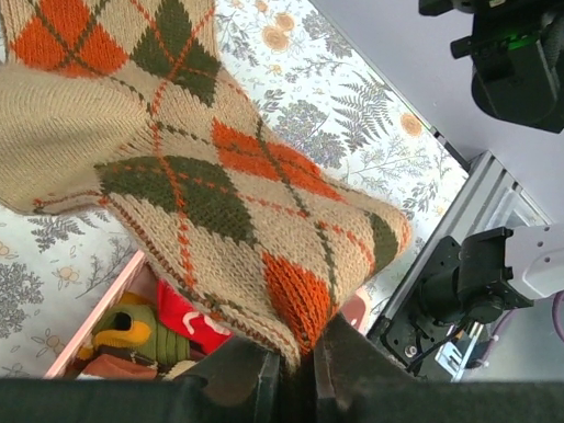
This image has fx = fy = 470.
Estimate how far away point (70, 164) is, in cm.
11.7
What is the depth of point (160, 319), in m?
0.39
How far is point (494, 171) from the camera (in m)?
0.78
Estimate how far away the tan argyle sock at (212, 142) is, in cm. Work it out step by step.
Physical size ≈ 12.1 cm
Opposite edges: (2, 21), (401, 251)
Size in pixels = √((401 - 2)² + (251 - 21)²) = 461 px
Distance from the camera = focal length · physical size / size in pixels = 470 · 12.1 / 461 = 12.3 cm
